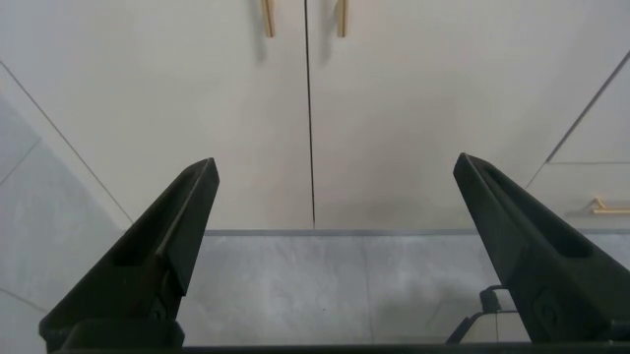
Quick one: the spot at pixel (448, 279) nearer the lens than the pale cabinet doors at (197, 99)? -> No
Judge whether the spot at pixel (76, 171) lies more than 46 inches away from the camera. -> No
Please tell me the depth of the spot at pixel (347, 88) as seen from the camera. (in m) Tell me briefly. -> From the viewpoint of this photo, the spot at pixel (347, 88) is 0.405 meters away.
